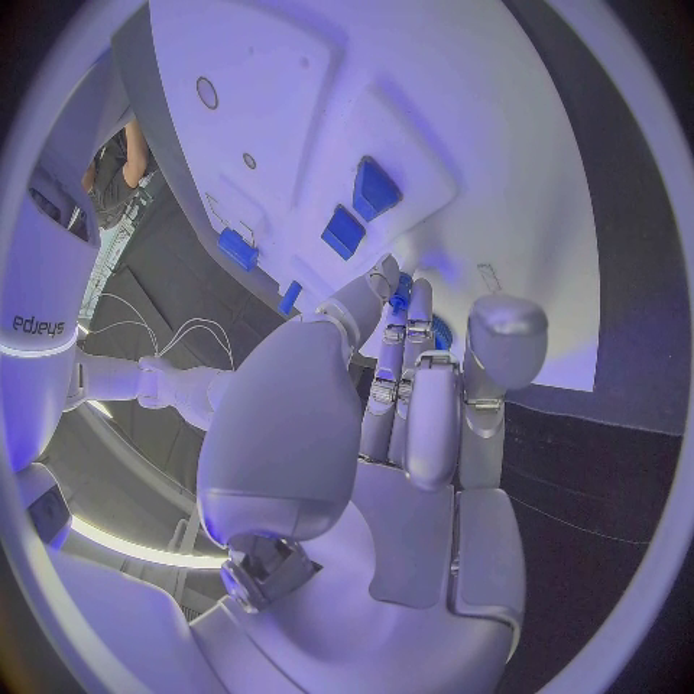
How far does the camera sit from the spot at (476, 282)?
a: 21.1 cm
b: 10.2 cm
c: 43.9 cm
b
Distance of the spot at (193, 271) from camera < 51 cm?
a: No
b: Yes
a
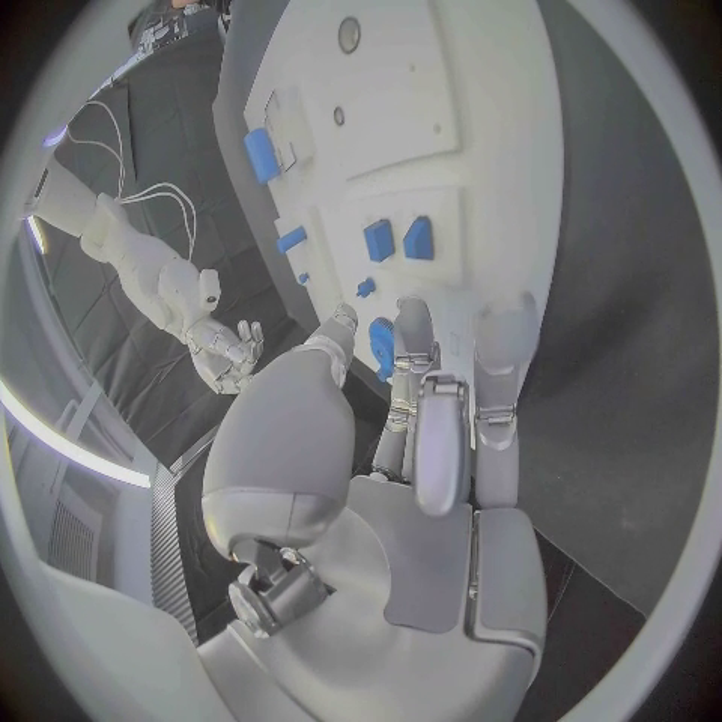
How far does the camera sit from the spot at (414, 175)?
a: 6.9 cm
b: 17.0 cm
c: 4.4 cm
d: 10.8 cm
d
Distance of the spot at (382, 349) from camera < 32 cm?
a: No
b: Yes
b
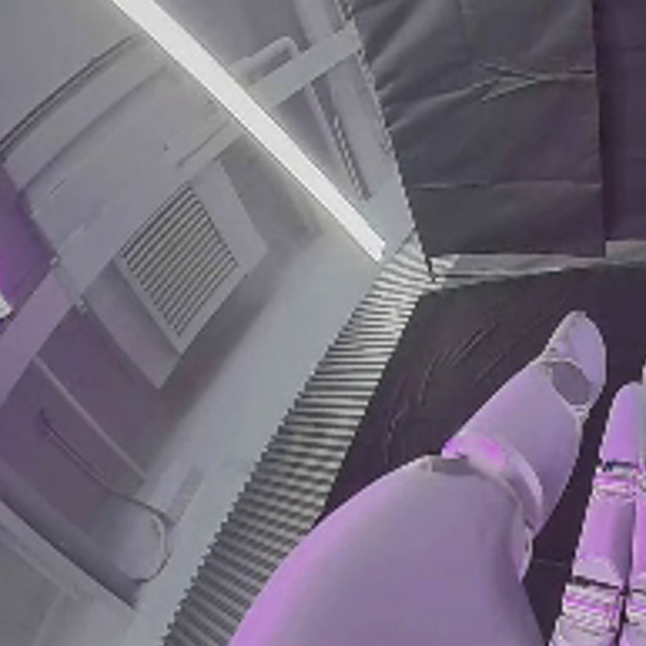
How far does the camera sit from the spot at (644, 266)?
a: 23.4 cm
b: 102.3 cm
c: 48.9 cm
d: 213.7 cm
b
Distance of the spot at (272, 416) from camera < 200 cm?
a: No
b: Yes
b
